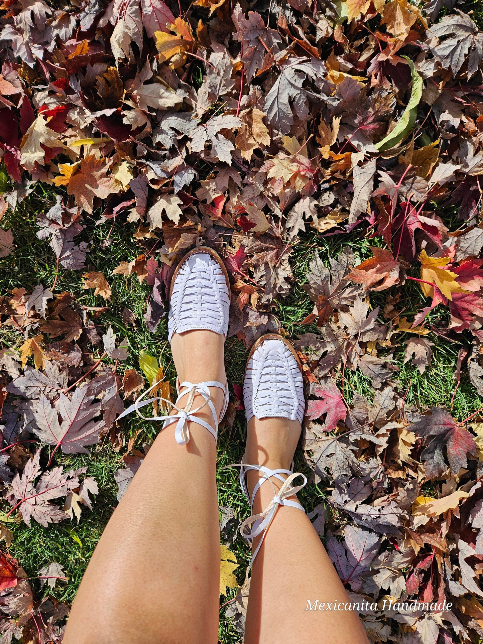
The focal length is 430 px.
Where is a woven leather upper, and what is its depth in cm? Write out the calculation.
Pixel: (199, 297)
Opposite edges: (196, 328), (204, 252)
Size in the image = √((204 − 196)² + (328 − 252)²) = 76 px
Real size ≈ 11.3 cm
Depth = focal length × real size / size in the image = 430 × 11.3 / 76 = 63.9 cm
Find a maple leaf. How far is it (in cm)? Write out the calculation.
Pixel: (254, 40)
Opposite edges: (237, 2), (261, 68)
Size in the image = √((261 − 237)² + (68 − 2)²) = 70 px
Real size ≈ 9.2 cm
Depth = focal length × real size / size in the image = 430 × 9.2 / 70 = 56.5 cm
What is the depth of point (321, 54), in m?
0.587
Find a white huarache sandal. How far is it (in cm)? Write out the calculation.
Pixel: (270, 403)
Opposite edges: (247, 573), (276, 335)
Size in the image = √((276 − 247)² + (573 − 335)²) = 240 px
Real size ≈ 35.6 cm
Depth = focal length × real size / size in the image = 430 × 35.6 / 240 = 63.8 cm
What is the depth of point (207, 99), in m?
0.596
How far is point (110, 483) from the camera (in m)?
0.644
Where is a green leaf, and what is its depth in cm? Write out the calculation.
Pixel: (406, 113)
Opposite edges: (387, 149), (419, 75)
Size in the image = √((419 − 387)² + (149 − 75)²) = 81 px
Real size ≈ 10.7 cm
Depth = focal length × real size / size in the image = 430 × 10.7 / 81 = 56.8 cm
